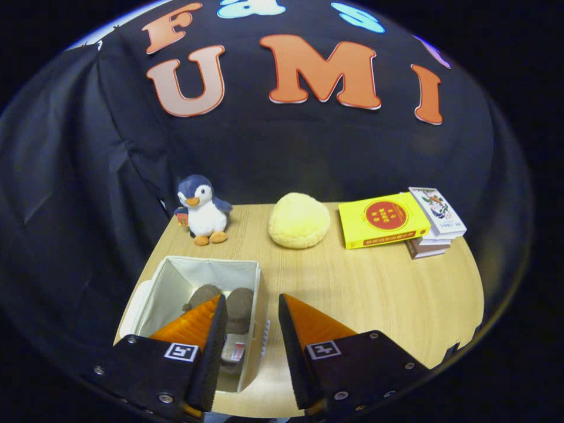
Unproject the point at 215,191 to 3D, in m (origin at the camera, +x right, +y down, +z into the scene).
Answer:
(-0.287, -0.101, 0.800)

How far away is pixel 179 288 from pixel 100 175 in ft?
2.28

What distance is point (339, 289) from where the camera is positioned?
1.370 ft

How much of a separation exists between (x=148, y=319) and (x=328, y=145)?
0.72 metres

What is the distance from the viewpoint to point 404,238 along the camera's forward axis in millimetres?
469

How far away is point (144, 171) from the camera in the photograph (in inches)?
27.60

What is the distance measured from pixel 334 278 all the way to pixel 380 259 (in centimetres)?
15.3

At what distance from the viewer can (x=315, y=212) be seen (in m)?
0.49

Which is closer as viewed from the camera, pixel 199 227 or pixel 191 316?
pixel 191 316

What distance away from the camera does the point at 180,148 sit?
66.8cm

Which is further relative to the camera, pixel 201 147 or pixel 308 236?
pixel 201 147

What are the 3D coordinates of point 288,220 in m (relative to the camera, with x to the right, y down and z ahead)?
(0.016, 0.025, 0.475)

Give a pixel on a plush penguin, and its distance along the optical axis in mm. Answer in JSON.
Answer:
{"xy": [202, 210], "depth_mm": 499}

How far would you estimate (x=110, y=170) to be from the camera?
0.57 meters

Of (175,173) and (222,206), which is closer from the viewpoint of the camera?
(222,206)

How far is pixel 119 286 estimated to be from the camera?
585 millimetres

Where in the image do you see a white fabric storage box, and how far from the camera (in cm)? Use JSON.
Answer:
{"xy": [176, 281], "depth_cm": 32.5}

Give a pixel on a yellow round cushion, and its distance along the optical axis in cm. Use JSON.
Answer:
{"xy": [298, 220], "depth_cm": 47.1}

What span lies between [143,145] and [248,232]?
64.5 centimetres

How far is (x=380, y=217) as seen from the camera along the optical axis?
524 mm
